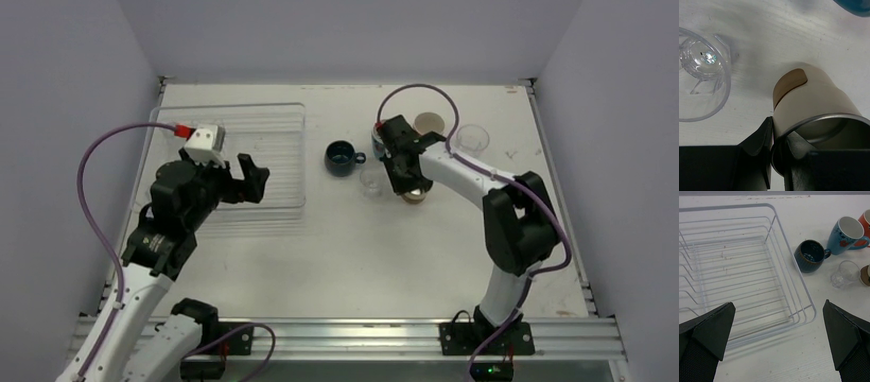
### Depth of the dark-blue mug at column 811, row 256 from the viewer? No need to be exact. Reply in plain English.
That's 47 cm.

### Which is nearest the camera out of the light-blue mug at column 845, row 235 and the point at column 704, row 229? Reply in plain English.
The light-blue mug at column 845, row 235.

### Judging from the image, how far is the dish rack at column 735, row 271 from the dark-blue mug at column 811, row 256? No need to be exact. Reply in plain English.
Close to 23 cm.

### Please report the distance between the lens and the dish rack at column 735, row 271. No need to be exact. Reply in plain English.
Looks like 43 cm.

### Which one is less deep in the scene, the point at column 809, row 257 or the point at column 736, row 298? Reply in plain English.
It looks like the point at column 736, row 298 is nearer.

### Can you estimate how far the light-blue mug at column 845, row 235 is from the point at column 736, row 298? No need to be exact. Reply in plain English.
About 33 cm, straight-line.

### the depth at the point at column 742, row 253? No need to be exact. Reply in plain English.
Approximately 45 cm.

